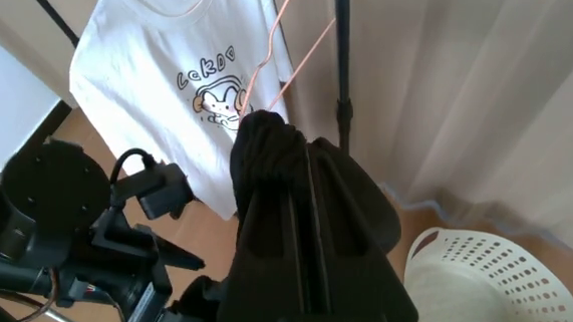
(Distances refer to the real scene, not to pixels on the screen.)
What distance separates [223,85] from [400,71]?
0.434 m

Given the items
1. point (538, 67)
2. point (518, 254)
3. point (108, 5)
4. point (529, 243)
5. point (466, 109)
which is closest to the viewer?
point (108, 5)

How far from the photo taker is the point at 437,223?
1.300 m

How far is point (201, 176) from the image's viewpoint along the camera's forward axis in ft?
2.818

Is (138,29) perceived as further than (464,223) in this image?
No

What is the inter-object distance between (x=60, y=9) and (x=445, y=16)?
3.979ft

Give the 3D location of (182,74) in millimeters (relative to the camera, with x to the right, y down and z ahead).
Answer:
(-221, -183, 691)

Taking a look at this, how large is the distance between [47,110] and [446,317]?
212.8 cm

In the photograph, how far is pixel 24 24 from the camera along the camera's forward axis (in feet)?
4.297

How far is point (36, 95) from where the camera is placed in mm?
1680

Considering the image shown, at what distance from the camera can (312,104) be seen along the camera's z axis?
99.7cm

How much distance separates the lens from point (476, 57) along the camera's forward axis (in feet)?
2.137

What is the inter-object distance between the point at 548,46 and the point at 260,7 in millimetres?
550

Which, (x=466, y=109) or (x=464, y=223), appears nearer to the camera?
(x=466, y=109)

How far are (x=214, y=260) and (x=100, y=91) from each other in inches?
38.58

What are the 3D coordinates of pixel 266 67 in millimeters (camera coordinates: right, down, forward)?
(-51, -238, 844)

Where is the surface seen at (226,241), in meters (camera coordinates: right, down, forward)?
(-0.258, 0.346, 1.397)

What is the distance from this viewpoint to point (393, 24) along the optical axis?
0.700m

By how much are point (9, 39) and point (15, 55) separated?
126 mm

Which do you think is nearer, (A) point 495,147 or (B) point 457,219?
(A) point 495,147

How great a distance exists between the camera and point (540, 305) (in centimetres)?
93.4

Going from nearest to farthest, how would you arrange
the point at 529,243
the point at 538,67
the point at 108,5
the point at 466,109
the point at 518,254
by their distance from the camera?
the point at 108,5
the point at 538,67
the point at 466,109
the point at 518,254
the point at 529,243

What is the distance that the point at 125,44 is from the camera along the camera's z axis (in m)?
0.540
